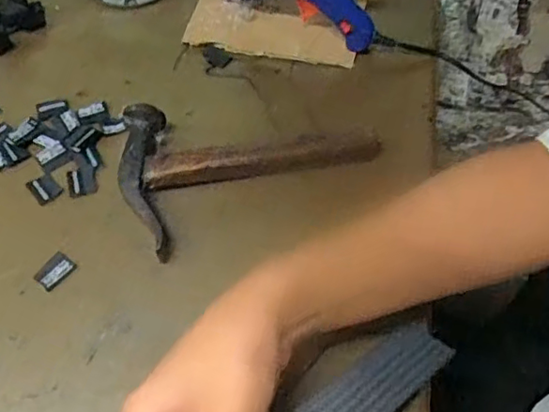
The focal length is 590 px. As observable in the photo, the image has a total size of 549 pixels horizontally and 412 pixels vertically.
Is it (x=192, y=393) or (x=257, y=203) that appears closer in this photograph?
(x=192, y=393)

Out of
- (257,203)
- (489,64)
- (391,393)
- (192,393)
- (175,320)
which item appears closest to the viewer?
(192,393)

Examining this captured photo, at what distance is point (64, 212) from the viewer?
1.386 feet

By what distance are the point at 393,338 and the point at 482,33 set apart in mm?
332

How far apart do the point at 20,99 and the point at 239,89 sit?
0.183 metres

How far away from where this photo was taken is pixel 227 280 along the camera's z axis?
1.343 ft

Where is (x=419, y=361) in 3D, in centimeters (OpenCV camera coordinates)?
(8.3, 8.9, 34.5)

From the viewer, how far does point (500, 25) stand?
0.526m

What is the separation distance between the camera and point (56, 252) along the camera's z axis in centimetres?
40.1

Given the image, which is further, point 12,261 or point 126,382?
point 12,261

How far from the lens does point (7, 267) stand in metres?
0.397

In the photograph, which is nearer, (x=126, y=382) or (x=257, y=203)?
(x=126, y=382)

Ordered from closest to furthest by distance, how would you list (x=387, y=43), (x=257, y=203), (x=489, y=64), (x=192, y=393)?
1. (x=192, y=393)
2. (x=257, y=203)
3. (x=387, y=43)
4. (x=489, y=64)

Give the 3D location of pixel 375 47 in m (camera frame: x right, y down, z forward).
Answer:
(0.087, -0.136, 0.494)

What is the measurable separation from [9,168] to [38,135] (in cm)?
3.4

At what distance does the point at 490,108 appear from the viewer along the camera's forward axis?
594 mm

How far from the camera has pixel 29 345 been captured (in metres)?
0.366

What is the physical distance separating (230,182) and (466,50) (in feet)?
1.057

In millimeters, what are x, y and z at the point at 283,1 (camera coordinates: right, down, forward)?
(8, -185, 519)

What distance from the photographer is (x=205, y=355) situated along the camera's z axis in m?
0.271

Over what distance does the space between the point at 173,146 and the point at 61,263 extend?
0.393ft

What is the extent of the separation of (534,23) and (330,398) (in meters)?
0.370

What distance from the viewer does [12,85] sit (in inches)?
19.34
